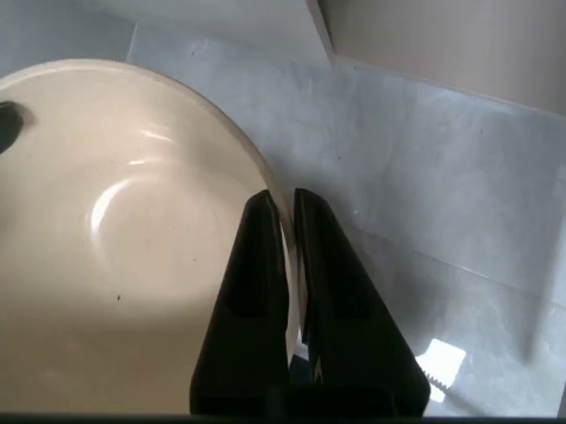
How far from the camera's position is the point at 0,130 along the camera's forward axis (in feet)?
0.426

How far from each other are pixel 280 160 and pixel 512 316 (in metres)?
0.464

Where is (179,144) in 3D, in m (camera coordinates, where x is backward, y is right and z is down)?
(-0.153, -0.042, -0.027)

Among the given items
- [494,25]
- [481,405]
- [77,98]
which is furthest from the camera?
[481,405]

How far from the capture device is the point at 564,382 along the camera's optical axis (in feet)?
2.094

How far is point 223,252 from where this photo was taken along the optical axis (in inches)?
6.73

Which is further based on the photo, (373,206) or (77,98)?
(373,206)

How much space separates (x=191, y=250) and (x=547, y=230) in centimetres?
63.7

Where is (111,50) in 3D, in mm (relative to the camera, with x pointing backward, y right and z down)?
(-703, -325, -307)

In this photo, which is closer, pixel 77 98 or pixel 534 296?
pixel 77 98

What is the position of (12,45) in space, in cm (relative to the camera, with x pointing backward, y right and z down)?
(-52.9, -39.3, -24.3)

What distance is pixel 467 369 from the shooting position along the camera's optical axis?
2.211 feet

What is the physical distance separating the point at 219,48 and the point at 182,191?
620 mm

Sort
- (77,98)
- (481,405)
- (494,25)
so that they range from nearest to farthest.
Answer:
(77,98), (494,25), (481,405)

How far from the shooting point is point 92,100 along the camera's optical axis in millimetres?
138

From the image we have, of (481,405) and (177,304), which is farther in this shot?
(481,405)

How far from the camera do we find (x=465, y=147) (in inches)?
25.15

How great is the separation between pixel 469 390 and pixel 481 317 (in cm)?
13.1

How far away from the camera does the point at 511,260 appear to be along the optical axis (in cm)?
63.9

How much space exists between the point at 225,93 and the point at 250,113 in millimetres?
62

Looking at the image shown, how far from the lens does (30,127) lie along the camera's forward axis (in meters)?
0.141

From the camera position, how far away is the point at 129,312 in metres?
0.175

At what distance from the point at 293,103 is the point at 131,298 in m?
0.575
